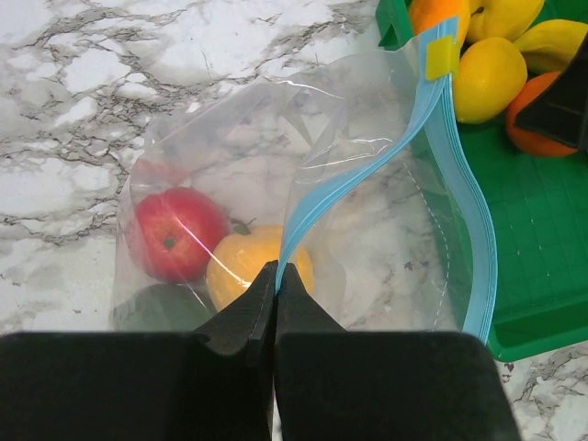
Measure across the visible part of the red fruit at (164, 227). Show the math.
Real size ≈ 6.7 cm
Edge pixels: (135, 211), (211, 254)
Apparent size = √((211 - 135)² + (254 - 211)²) = 87 px
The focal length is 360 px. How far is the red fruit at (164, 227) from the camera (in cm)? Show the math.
Distance = focal length · real size / apparent size = 360 · 6.7 / 87 = 27.7 cm
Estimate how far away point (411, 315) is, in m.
0.337
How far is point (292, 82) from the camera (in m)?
0.356
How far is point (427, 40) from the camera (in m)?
0.136
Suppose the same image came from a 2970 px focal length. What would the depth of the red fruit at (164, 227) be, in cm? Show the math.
Distance = focal length · real size / apparent size = 2970 · 6.7 / 87 = 228.7 cm
